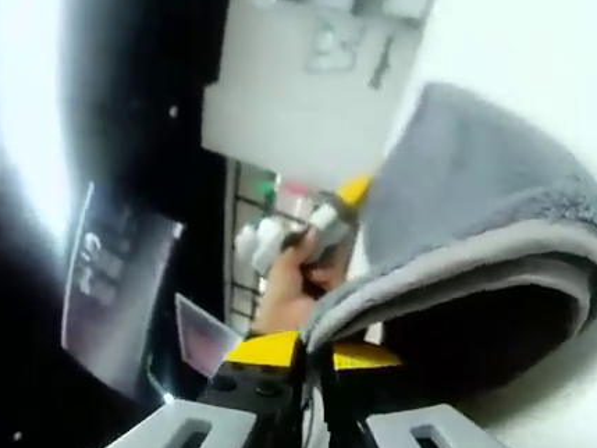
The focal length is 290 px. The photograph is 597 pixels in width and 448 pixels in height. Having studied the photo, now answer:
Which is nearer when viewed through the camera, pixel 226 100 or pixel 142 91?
pixel 142 91

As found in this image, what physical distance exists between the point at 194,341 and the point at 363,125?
2532 mm

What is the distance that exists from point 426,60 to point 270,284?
636 millimetres

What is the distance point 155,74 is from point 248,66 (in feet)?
3.169

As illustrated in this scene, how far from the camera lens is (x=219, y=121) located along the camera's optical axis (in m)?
3.118

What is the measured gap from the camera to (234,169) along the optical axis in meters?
4.143

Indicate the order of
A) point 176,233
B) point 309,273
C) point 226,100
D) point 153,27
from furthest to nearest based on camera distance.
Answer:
point 226,100 → point 153,27 → point 176,233 → point 309,273

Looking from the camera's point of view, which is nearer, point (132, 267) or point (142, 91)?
point (132, 267)

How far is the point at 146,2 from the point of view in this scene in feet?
5.928

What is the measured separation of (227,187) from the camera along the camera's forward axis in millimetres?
4225

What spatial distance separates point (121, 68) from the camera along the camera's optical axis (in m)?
1.996

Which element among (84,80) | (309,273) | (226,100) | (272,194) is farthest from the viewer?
(272,194)

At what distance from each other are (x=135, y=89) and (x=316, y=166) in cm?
203.3

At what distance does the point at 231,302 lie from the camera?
6.008 m

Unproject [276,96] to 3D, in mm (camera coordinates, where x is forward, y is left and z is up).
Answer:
(2810, 232, 1294)

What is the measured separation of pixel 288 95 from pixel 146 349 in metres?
2.657

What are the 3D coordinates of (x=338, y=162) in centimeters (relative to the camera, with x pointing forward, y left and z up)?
(302.8, -42.4, 64.6)

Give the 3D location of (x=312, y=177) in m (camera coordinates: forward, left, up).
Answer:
(3.216, -0.154, 0.511)

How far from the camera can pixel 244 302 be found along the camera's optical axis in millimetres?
5872

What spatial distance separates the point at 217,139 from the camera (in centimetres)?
325.5

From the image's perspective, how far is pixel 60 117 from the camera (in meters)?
1.615

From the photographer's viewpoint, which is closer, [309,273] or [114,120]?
[309,273]

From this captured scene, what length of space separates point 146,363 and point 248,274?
4671mm
